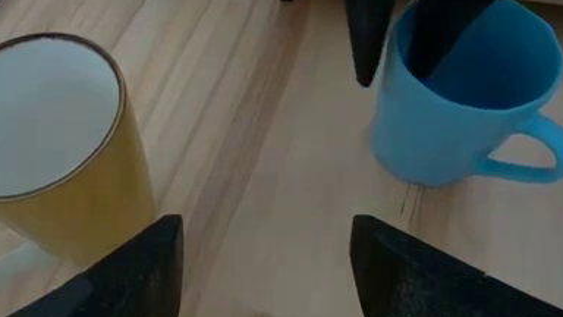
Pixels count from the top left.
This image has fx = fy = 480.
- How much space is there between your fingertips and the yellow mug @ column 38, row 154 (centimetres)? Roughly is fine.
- 14 cm
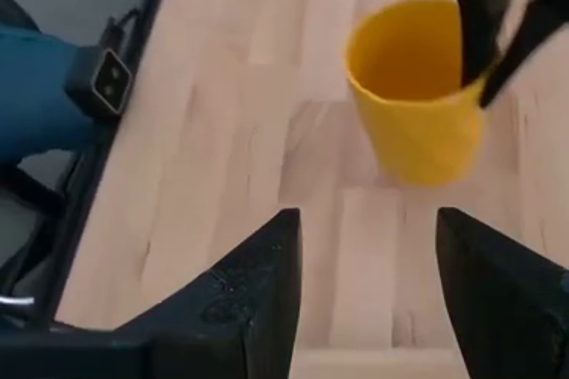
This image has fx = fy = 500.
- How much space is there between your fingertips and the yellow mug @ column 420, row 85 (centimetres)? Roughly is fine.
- 24 cm
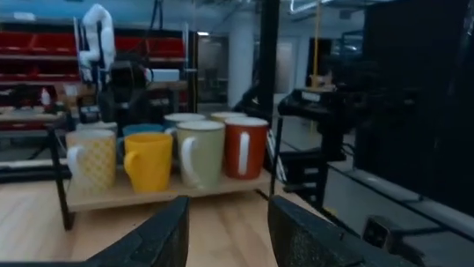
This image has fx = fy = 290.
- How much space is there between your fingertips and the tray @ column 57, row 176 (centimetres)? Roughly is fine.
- 43 cm
